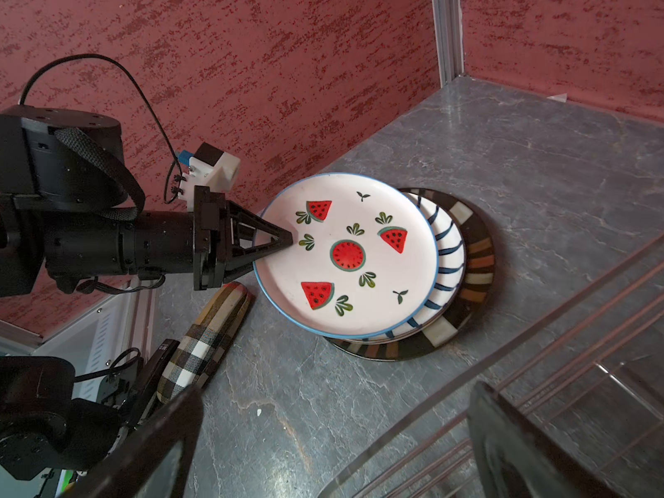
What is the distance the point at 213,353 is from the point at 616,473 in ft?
1.24

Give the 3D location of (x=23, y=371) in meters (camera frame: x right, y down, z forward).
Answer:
(-0.313, 0.116, 0.285)

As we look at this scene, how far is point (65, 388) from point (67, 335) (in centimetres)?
34.8

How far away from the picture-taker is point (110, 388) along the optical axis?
1.309 ft

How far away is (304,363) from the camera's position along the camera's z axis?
32.3 cm

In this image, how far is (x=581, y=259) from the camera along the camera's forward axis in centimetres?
27.6

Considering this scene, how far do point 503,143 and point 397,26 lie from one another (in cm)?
29.9

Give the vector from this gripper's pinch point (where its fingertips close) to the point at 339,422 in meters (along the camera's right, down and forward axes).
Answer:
(0.009, 0.108, 0.178)

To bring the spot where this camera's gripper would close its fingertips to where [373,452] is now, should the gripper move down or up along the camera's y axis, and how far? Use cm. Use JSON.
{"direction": "down", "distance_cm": 11.2}

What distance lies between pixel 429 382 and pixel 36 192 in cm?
34.8

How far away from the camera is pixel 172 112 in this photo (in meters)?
0.45

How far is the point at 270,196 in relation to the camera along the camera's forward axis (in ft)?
2.00

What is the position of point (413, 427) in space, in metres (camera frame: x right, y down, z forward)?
(0.072, 0.147, 0.250)

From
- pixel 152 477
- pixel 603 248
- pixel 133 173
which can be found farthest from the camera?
pixel 133 173

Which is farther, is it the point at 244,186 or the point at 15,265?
the point at 244,186

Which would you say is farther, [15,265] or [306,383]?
[306,383]

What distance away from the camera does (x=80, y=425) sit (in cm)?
29.9

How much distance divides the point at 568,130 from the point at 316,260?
0.38 m

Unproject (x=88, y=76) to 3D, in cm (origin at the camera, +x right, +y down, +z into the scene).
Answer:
(-34.6, -23.0, 39.0)

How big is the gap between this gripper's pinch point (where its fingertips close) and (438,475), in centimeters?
18.9

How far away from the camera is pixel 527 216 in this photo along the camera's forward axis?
1.062 ft

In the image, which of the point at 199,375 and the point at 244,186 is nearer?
the point at 199,375

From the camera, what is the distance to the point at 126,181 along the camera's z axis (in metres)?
0.22

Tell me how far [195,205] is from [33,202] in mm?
106

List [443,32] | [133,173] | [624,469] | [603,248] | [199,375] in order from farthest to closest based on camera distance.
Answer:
[443,32] > [133,173] > [199,375] > [603,248] > [624,469]

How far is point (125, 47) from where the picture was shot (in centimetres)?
38.9

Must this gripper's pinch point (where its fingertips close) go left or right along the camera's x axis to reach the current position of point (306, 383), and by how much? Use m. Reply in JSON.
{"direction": "left", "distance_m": 0.027}
